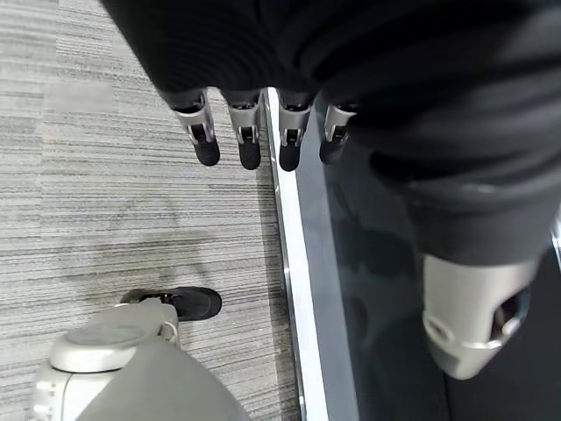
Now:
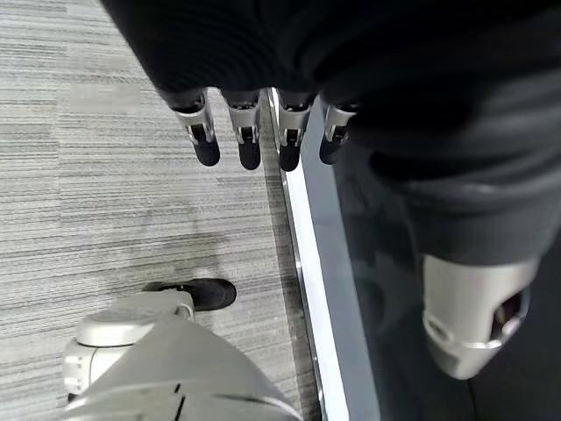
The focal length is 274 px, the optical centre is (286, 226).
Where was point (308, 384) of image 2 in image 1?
[290, 399]
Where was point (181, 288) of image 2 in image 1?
[165, 297]
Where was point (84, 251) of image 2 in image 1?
[63, 253]
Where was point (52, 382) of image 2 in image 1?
[20, 392]
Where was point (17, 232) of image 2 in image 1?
out of view
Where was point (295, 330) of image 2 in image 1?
[280, 342]
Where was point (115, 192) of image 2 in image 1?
[100, 193]
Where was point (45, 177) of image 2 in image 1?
[26, 174]
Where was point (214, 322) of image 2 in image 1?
[197, 332]
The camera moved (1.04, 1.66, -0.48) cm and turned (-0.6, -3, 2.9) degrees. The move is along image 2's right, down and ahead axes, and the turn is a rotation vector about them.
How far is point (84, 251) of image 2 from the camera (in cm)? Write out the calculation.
Same point in image 1: (63, 253)
Lens distortion: small
Corrected for the turn = (63, 253) rotated by (0.6, 3, -2.9) degrees = (88, 260)
Shift in y = 260 - 251 = 9 px, too small to triangulate
Depth by eye ≈ 52.1 cm
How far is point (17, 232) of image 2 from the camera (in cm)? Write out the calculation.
Same point in image 1: out of view, so can't triangulate
Depth by eye ≈ 50.2 cm
